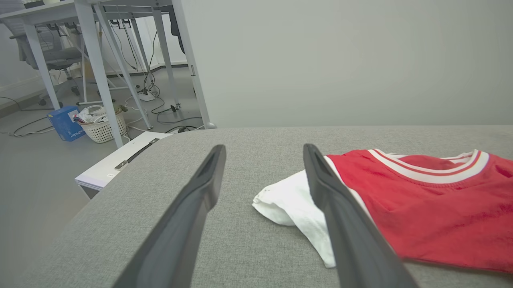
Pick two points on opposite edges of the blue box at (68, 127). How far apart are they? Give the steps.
Physical span ≈ 21.1 cm
Edges: (61, 108), (74, 139)
Span in the image = √((74 − 61)² + (139 − 108)²) = 34 px
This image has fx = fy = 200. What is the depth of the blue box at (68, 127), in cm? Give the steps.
Depth = focal length × physical span ÷ span in the image = 200 × 21.1 ÷ 34 = 124.1 cm
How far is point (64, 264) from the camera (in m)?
0.210
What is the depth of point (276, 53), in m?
0.559
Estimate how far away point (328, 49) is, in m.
0.529
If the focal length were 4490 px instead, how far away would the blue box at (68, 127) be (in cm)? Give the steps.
Depth = focal length × physical span ÷ span in the image = 4490 × 21.1 ÷ 34 = 2786.4 cm
